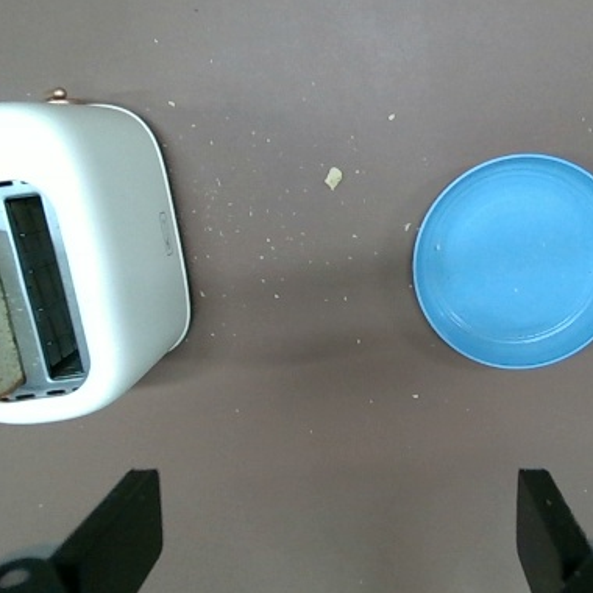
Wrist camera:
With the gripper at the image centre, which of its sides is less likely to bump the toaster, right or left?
right
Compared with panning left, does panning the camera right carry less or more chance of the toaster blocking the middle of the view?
less
